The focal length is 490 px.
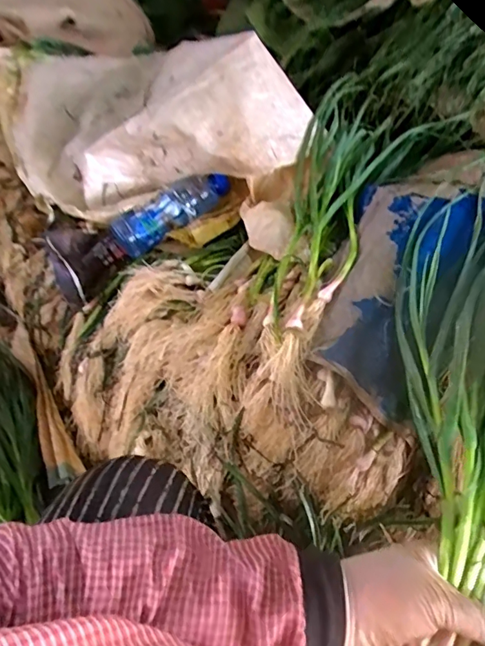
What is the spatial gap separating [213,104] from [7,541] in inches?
24.81

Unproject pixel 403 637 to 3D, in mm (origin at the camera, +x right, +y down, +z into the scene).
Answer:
(99, 194, 300)

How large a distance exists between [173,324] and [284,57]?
0.687m

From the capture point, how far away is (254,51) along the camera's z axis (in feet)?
2.266

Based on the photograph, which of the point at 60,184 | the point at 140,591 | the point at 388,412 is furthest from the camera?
the point at 60,184

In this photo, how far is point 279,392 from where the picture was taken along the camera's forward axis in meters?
0.524

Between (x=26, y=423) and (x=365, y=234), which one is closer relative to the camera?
(x=365, y=234)

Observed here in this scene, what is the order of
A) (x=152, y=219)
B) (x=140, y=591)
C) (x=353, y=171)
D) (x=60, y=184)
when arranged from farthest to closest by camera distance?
1. (x=60, y=184)
2. (x=152, y=219)
3. (x=353, y=171)
4. (x=140, y=591)

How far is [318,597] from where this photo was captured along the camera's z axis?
31.4cm

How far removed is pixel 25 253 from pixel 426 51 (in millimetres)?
833

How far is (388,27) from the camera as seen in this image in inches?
33.77

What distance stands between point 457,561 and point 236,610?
0.515ft

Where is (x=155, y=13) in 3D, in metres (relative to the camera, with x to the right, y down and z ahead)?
(-0.236, -0.835, 1.314)

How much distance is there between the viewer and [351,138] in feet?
2.557

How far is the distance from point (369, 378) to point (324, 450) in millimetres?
91

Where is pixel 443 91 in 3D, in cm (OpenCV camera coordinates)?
(34.6, -40.0, 83.9)

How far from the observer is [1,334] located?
1.214 meters

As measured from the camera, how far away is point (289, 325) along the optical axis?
1.791 feet

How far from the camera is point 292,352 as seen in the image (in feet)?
1.745

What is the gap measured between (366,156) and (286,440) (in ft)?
1.629

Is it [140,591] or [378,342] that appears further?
[378,342]

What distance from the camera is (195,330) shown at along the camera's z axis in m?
0.640

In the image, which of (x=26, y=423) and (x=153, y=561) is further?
(x=26, y=423)
